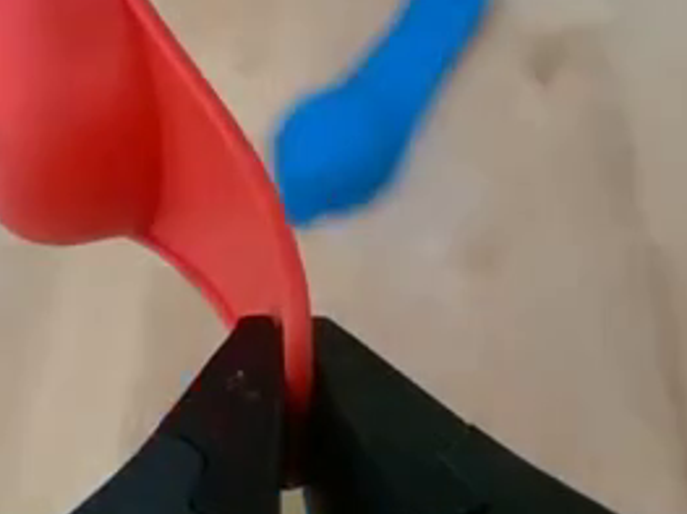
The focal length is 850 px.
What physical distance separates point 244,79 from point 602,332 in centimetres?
19.0

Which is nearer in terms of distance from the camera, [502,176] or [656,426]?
[656,426]

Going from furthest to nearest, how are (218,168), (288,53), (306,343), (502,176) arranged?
1. (288,53)
2. (502,176)
3. (218,168)
4. (306,343)

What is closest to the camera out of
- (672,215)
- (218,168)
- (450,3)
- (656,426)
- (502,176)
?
(218,168)

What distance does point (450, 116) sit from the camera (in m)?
0.337

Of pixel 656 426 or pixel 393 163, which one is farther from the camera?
pixel 393 163

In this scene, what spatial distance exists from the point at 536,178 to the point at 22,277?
0.734 feet

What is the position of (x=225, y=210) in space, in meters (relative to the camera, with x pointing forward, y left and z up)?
(0.122, 0.017, 0.007)

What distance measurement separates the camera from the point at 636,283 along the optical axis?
28.7cm

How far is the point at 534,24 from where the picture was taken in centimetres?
34.6

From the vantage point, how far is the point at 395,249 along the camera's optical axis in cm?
31.9

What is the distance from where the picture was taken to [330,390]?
0.085m

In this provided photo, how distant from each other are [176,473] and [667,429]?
228 millimetres

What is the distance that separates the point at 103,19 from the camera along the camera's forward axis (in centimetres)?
12.9

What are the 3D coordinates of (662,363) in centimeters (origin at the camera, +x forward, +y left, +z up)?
(27.3, -9.4, -3.2)

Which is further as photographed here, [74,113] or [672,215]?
[672,215]

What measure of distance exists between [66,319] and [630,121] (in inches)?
9.17

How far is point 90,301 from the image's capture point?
350mm

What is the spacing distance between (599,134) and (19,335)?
0.246 m

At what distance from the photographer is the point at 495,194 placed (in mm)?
317

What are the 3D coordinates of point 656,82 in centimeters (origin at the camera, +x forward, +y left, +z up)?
(31.7, -10.9, 6.3)

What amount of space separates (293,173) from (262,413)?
25.7 centimetres

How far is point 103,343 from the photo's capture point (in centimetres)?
33.9
